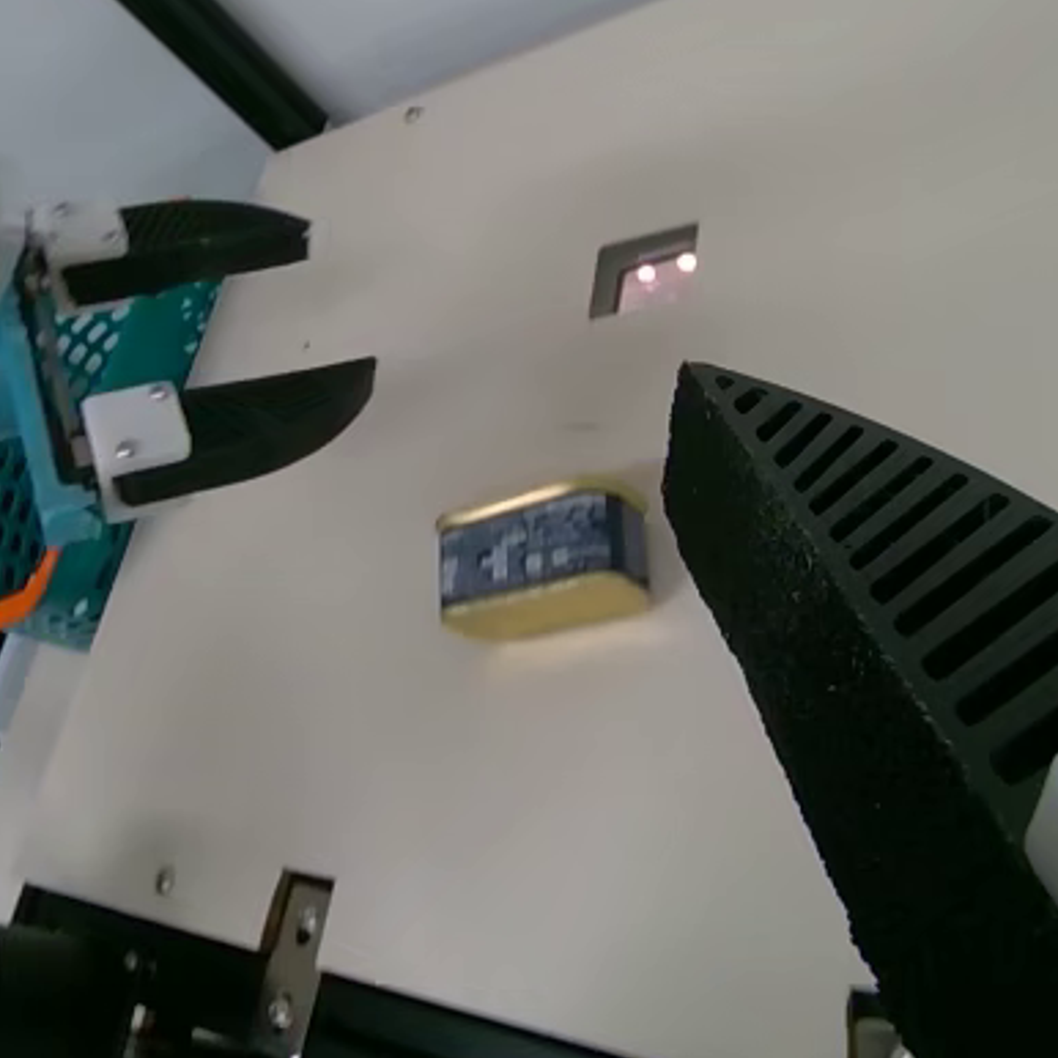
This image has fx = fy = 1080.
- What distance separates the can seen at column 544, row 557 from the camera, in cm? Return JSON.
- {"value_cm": 47.8}
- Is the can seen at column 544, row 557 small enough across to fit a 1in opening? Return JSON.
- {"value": false}
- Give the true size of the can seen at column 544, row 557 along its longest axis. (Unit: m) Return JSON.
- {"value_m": 0.097}
